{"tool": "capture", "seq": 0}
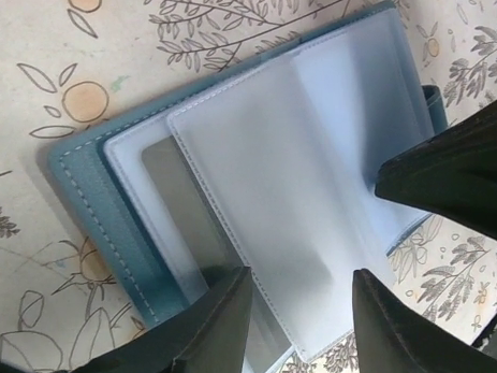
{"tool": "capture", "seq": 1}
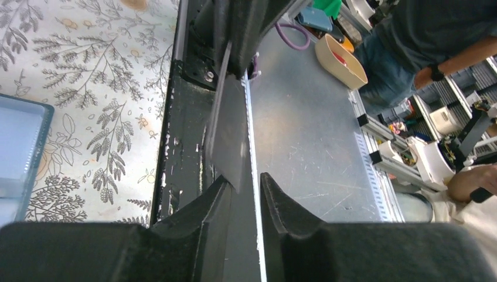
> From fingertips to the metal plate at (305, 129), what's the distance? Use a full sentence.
The metal plate at (305, 129) lies roughly 34.9 centimeters from the fingertips.
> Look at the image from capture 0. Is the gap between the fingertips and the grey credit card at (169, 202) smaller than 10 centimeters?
Yes.
